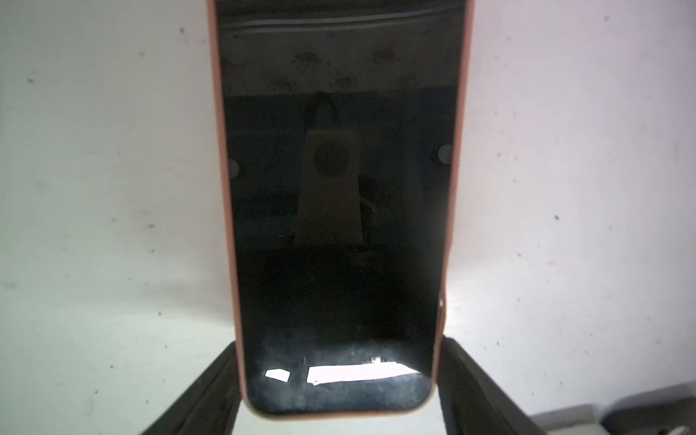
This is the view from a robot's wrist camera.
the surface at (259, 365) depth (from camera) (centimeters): 8.5
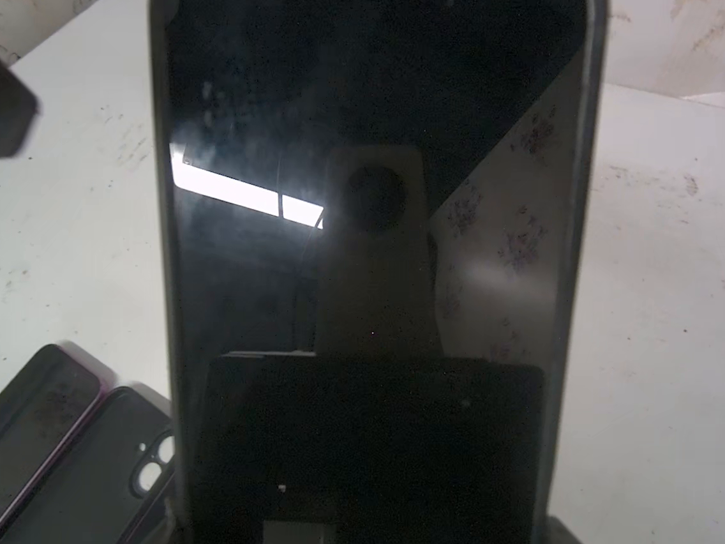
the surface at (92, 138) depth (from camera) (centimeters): 45.5
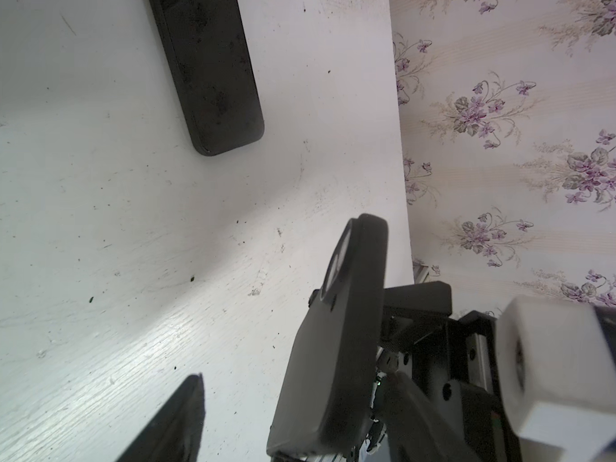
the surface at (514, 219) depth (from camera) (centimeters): 59.5
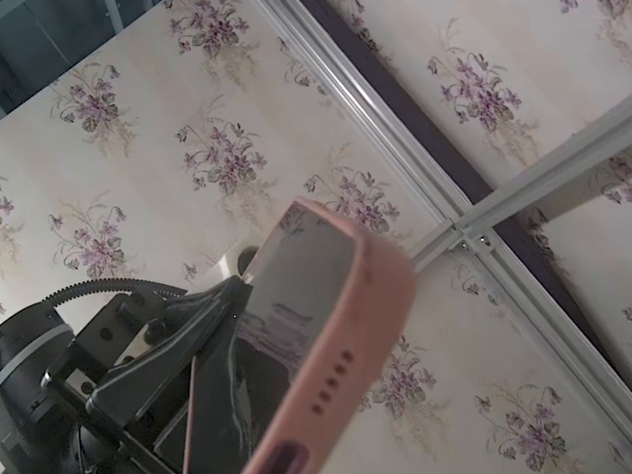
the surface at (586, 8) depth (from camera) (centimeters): 57.5
